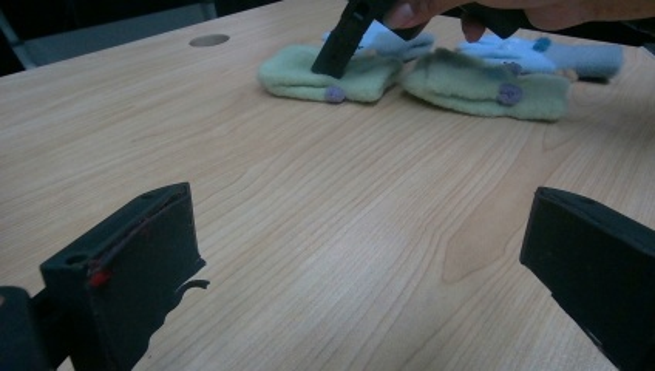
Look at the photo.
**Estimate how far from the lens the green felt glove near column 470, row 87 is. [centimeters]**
Roughly 23.9 cm from the viewpoint.

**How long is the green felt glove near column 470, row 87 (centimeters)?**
About 11.0 cm, I think.

